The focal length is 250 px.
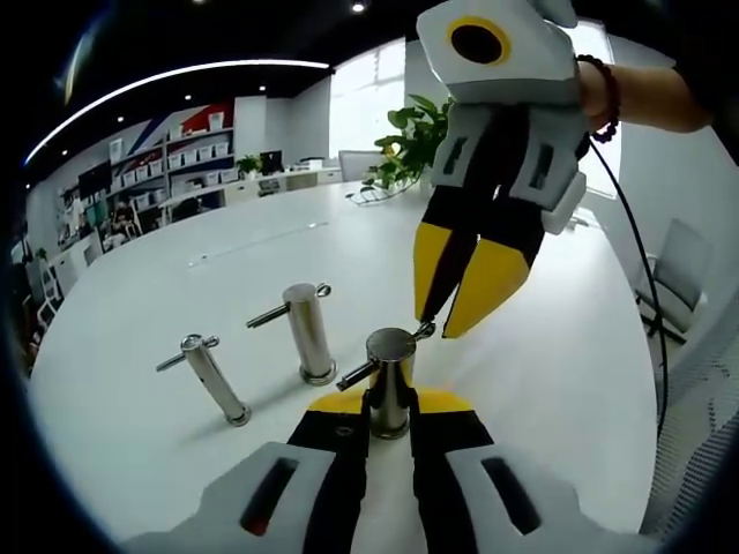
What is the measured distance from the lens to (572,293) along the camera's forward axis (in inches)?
9.90

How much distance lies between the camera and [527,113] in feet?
0.29

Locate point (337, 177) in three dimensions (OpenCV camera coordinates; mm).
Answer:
(-647, -1445, 3146)

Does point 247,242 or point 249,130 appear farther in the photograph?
point 249,130

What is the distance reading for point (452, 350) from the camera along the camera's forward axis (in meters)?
0.18

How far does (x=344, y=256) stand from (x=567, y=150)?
29.3 centimetres

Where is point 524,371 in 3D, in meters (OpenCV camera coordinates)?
(0.106, 0.068, 0.154)

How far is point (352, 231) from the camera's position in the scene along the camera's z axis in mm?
435

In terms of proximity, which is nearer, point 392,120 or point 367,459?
point 367,459

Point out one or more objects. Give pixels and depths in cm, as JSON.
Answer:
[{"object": "cotter pin", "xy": [357, 375], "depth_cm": 9.1}]

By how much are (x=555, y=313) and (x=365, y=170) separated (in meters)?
1.67

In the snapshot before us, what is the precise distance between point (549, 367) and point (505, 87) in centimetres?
19.3

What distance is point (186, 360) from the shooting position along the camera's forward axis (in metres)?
0.15

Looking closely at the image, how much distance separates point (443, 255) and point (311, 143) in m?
5.31

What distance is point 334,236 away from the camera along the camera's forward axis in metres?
0.41

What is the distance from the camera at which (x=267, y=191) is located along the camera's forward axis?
145.59 inches

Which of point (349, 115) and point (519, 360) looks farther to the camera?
point (349, 115)

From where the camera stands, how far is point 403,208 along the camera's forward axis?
62.6cm
